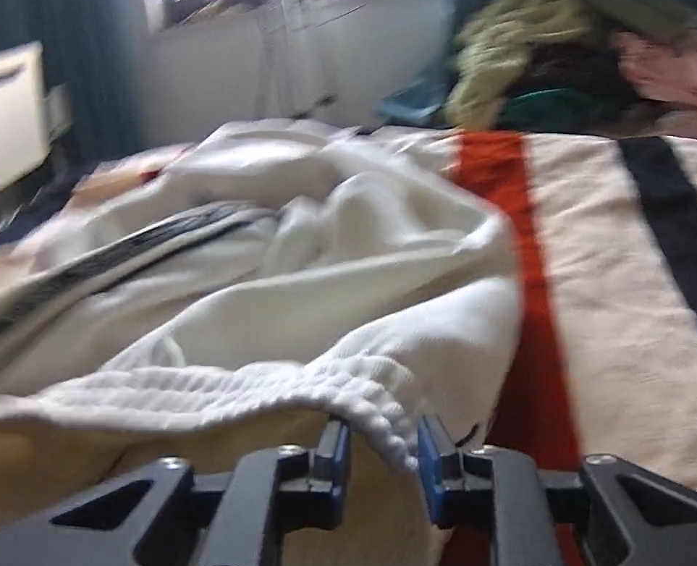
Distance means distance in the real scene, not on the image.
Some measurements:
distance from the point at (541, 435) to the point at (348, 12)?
165.4 cm.
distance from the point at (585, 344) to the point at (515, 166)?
32.9 cm.
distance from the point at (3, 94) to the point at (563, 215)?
144.2 cm.
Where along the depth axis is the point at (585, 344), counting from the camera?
34.1 cm.
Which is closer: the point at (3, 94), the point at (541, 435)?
The point at (541, 435).
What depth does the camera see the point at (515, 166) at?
61.3 cm.
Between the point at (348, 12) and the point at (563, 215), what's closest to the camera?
The point at (563, 215).
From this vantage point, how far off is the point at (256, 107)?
179.9 cm.
